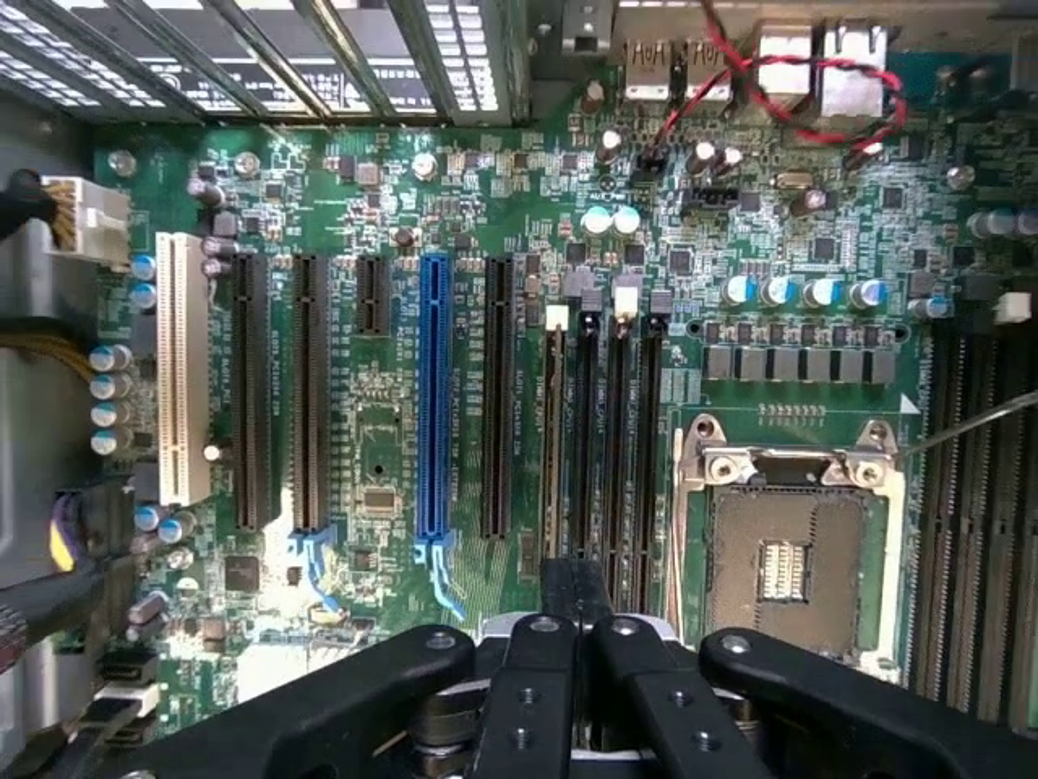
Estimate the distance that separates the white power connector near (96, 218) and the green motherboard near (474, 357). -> About 12.0 centimeters
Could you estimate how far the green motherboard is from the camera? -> About 20.8 centimeters
